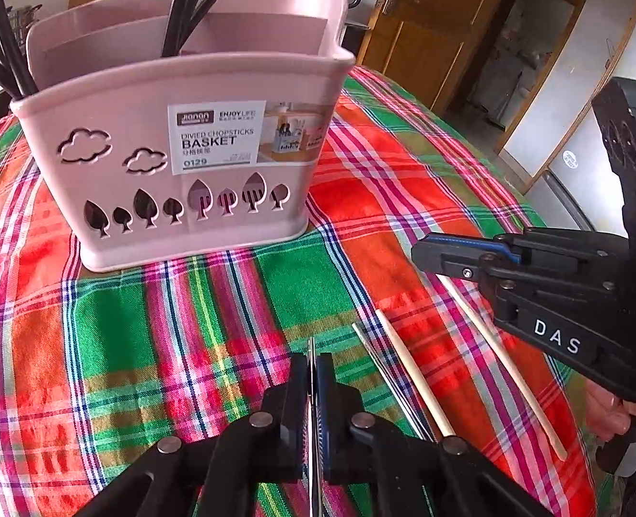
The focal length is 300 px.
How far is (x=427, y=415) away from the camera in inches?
5.01

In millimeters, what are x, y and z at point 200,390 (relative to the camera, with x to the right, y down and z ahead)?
(-51, 57, 112)

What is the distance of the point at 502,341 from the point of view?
0.17 m

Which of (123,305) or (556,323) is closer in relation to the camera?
(556,323)

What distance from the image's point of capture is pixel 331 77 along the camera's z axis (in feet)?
0.31

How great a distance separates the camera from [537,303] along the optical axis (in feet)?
0.28

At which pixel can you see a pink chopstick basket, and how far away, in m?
(183, 165), 0.104 m

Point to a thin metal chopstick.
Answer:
(312, 347)

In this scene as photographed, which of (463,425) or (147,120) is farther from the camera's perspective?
(463,425)

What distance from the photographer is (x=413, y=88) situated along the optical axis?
1.33 m

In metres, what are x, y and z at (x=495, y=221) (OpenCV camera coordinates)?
(0.169, -0.038, 0.244)

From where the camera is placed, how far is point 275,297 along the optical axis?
0.15 meters

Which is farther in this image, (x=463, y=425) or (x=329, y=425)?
(x=463, y=425)

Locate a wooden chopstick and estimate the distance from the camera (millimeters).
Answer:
[503, 361], 156 millimeters

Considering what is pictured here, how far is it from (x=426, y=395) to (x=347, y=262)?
8.7 centimetres

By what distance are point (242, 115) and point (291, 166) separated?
0.04m

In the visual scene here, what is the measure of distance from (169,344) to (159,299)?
0.03 metres

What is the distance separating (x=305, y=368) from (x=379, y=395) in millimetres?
48

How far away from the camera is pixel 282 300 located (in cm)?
14.8

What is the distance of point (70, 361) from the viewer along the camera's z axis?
9.9 cm
